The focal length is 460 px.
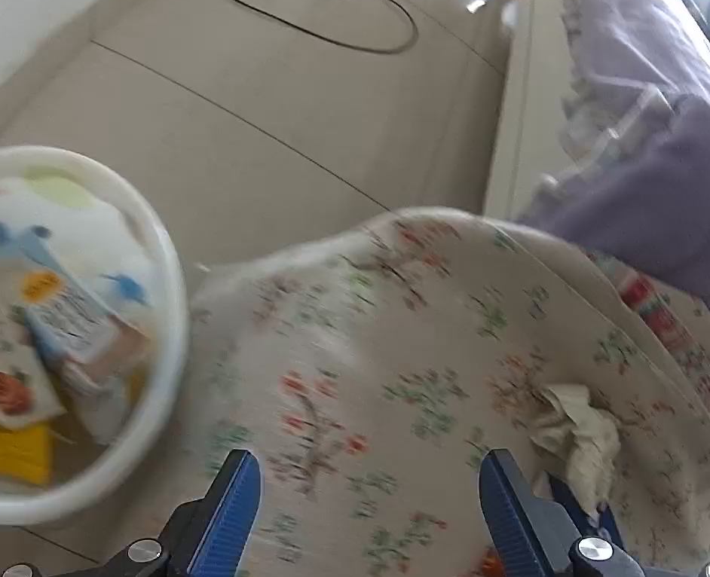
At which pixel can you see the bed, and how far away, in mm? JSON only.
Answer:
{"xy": [356, 361], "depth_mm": 247}

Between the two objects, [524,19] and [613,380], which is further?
[524,19]

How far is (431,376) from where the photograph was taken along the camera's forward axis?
270mm

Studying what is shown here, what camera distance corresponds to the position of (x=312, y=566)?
203mm

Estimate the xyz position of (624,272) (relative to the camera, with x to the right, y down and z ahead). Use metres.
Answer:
(0.172, -0.014, 0.261)

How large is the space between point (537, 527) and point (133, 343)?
0.246m

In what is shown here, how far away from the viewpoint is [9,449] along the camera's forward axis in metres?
0.201

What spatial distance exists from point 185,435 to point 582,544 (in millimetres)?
211

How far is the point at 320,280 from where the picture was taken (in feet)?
0.841

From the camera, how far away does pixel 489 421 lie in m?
0.285

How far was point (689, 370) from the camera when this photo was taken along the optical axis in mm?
259

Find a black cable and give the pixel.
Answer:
(310, 14)

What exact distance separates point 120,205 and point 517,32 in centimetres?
121.6

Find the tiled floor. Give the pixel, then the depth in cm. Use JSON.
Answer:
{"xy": [236, 81], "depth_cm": 66.9}

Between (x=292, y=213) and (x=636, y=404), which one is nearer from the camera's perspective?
(x=636, y=404)

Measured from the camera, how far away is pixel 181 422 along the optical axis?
23.8 centimetres

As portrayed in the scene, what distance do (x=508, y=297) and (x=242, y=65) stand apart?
0.608 metres

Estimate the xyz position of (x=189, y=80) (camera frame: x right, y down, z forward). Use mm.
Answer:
(-252, -322, 629)

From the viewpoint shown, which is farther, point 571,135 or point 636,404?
point 571,135

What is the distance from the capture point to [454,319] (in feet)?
0.945
